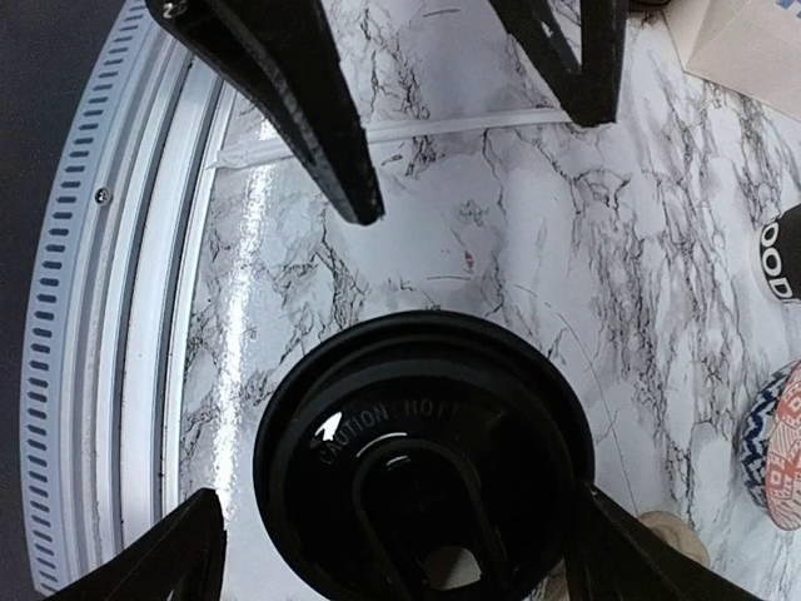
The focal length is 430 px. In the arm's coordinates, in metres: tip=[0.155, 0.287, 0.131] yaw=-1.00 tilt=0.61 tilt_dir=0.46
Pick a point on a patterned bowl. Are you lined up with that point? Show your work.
Patterned bowl: at (755, 428)
Going straight down, the gripper lands at: (394, 516)
Offset right in the picture ≈ 0.224 m
Offset up in the picture ≈ -0.016 m, after correcting for the viewing angle (in raw pixels, the point is above the landing spot)
Picture right, in the arm's axes = (cos(yaw), sin(yaw)) = (cos(-1.00), sin(-1.00)) = (0.540, -0.841)
Picture up, in the arm's axes = (-sin(yaw), cos(yaw)) = (0.841, 0.540)
Move = offset right · picture right + offset up · picture up = 0.224 · (0.540, -0.841) + (-0.016) · (0.841, 0.540) = (0.108, -0.197) m
Target = tip + move = (0.155, 0.287) + (0.108, -0.197) = (0.263, 0.090) m
Length of the move = √(0.108² + (-0.197)²) = 0.225 m
Lined up (within 0.02 m)? 0.225 ≥ 0.02, so no
